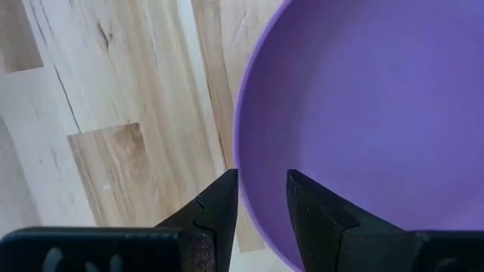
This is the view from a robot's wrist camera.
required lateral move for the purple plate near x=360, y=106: right
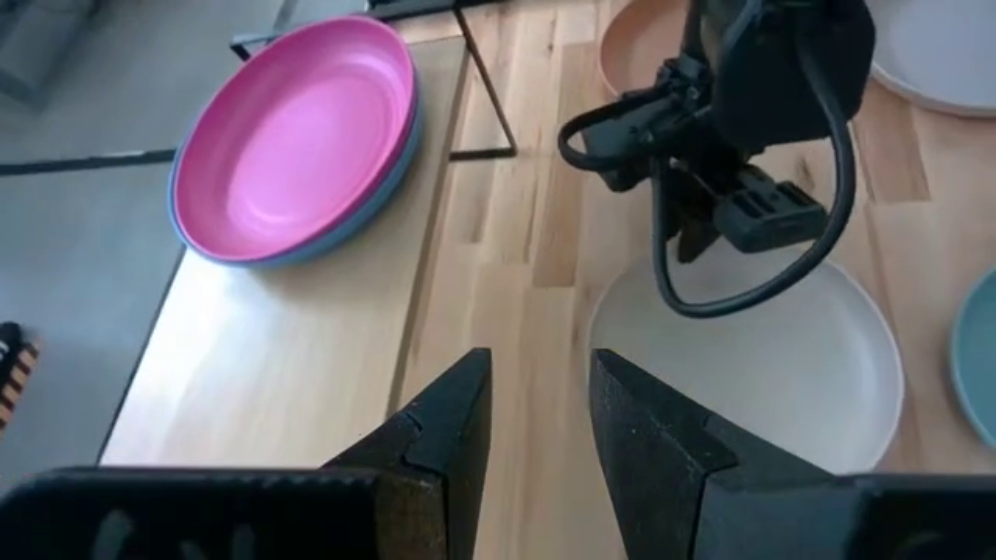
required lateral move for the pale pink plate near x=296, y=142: left
